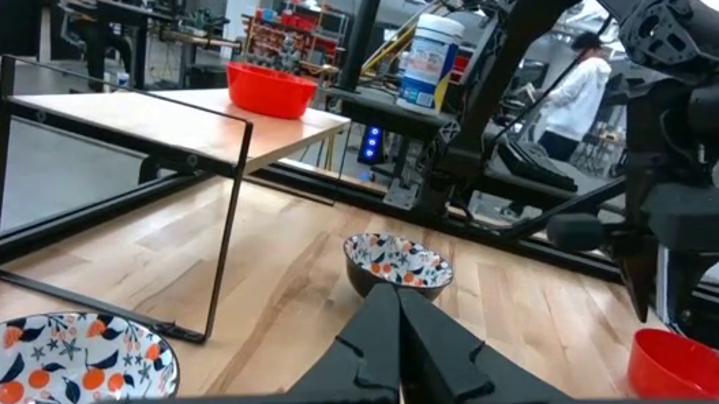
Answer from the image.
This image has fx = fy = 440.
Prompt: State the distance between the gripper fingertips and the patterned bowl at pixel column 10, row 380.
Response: 30.9 centimetres.

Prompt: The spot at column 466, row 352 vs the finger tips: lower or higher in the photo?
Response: Lower.

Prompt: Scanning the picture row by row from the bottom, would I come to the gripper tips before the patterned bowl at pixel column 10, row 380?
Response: No.

